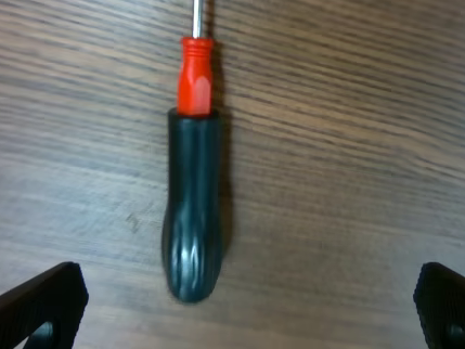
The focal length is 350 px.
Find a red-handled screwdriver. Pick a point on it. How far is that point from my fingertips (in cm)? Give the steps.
Where the fingertips would meet: at (250, 279), depth ≈ 9.5 cm
Red-handled screwdriver: at (191, 241), depth ≈ 12.5 cm
Forward = object depth − fingertip depth = 12.5 − 9.5 = 3.0 cm
Right of the fingertips ≈ -2.1 cm
Down from the fingertips ≈ -0.3 cm
Straight-line distance = √(forward² + right² + down²) = √(3.0² + (-2.1)² + (-0.3)²) = 3.7 cm
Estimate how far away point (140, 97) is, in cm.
12.7
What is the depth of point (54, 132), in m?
0.132
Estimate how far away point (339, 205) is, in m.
0.141
